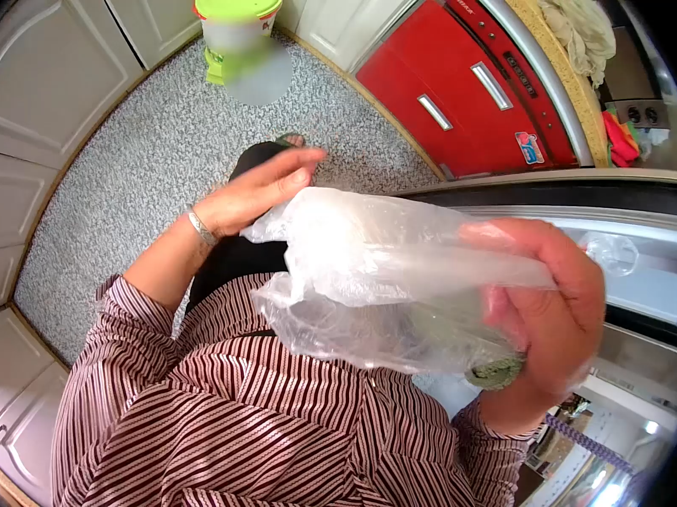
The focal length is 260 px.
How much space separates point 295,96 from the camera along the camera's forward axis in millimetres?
828

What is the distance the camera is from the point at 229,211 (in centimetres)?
25.4

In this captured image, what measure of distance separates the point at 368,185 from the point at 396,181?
0.131 m

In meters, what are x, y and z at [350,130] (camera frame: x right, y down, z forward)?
(0.051, -0.464, 0.912)

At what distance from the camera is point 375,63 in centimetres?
68.6

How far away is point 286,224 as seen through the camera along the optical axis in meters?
0.264

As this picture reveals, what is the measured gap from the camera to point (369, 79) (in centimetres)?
77.8

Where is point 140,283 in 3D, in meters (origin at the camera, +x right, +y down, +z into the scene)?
(-0.221, 0.034, 0.229)

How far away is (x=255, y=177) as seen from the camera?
0.268 metres

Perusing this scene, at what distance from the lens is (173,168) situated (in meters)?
0.724

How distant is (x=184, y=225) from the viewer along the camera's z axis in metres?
0.249

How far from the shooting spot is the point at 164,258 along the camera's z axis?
240mm

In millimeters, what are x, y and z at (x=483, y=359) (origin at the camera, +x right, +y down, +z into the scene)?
(90, 63, 132)
